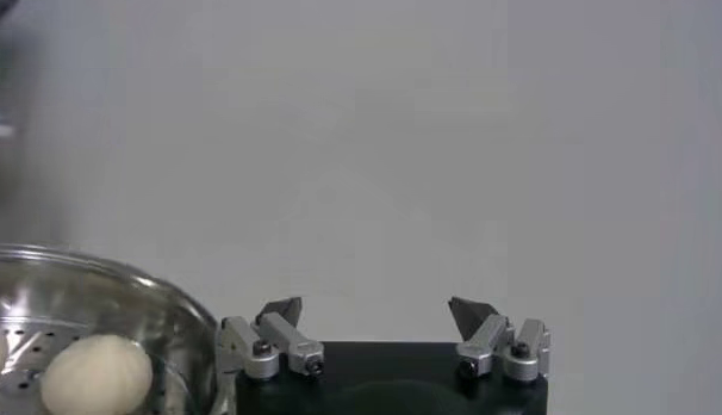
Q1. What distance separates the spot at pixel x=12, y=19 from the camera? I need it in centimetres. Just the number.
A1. 97

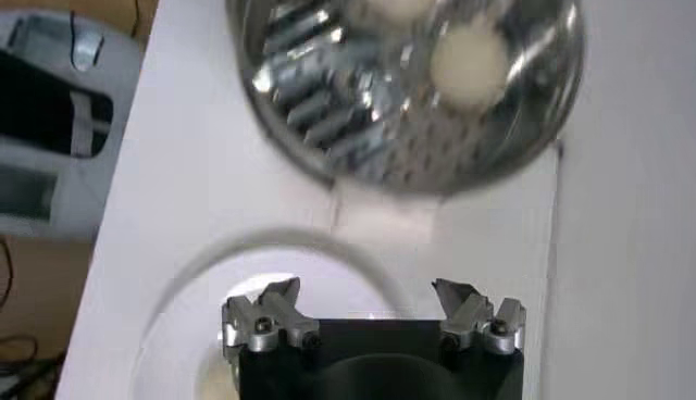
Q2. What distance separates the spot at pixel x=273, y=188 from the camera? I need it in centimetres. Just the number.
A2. 46

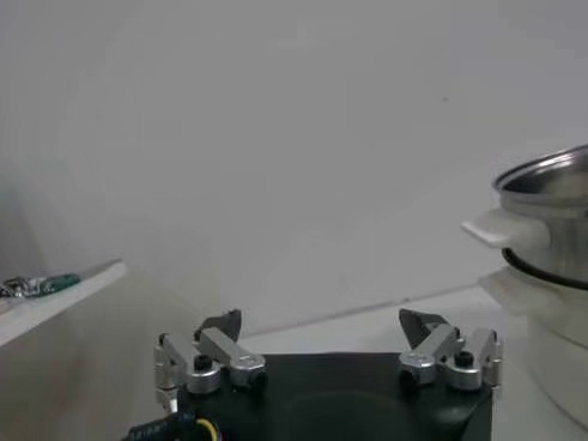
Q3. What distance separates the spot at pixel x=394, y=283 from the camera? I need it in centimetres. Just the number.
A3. 70

